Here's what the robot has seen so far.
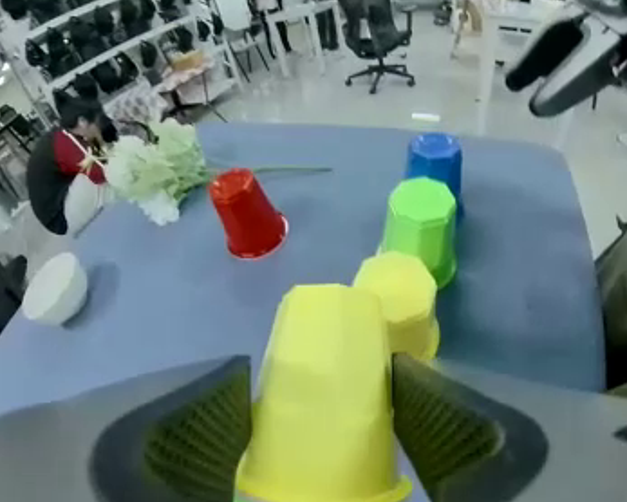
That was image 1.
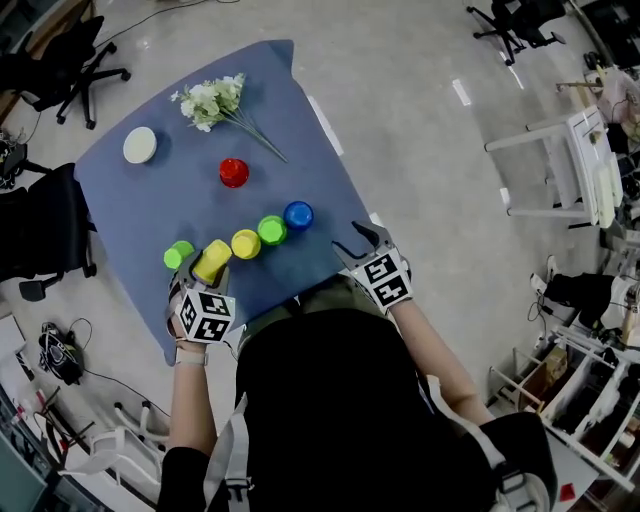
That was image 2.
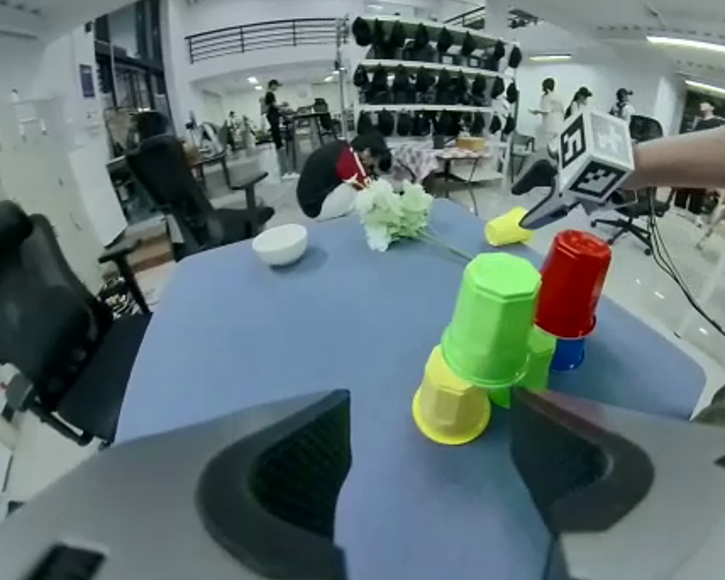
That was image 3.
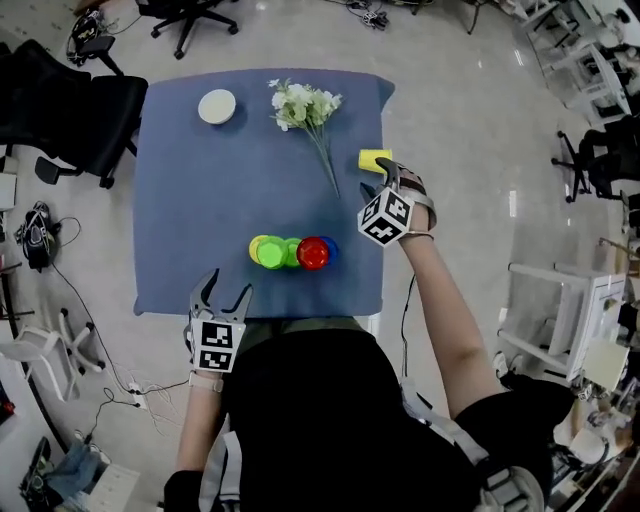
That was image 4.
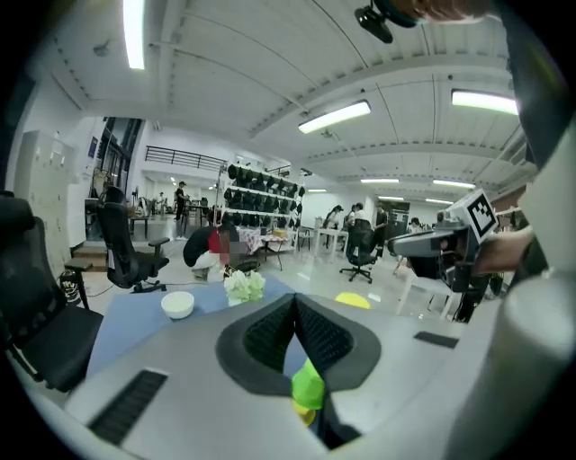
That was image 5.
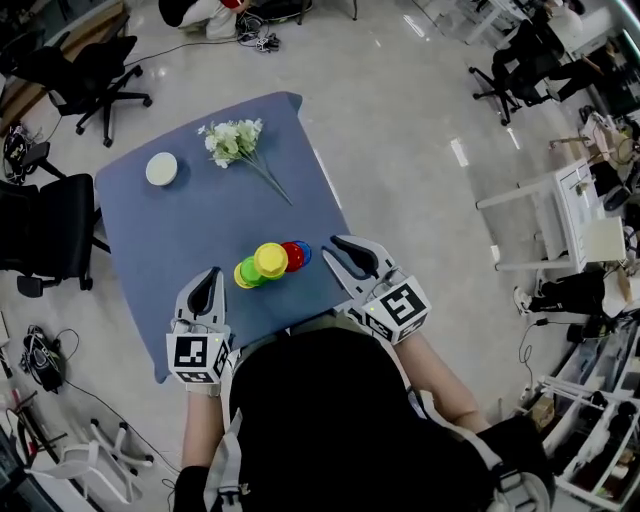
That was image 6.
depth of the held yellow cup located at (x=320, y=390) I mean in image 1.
approx. 10.5 centimetres

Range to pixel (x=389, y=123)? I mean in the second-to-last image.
approx. 170.5 centimetres

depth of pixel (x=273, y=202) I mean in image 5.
approx. 294.5 centimetres

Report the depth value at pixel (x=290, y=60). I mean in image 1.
approx. 332.7 centimetres

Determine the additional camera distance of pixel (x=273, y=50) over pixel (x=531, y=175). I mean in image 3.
approx. 348.3 centimetres

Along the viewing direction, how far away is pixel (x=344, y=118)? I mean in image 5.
approx. 153.6 centimetres

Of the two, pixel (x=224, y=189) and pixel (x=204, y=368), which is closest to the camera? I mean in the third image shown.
pixel (x=204, y=368)

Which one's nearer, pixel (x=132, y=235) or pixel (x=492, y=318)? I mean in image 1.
pixel (x=492, y=318)

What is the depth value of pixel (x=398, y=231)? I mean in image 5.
approx. 451.4 centimetres

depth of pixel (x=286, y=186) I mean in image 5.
approx. 321.7 centimetres

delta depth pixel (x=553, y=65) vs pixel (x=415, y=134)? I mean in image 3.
approx. 56.0 centimetres

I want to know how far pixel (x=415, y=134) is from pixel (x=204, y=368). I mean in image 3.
approx. 267.4 centimetres

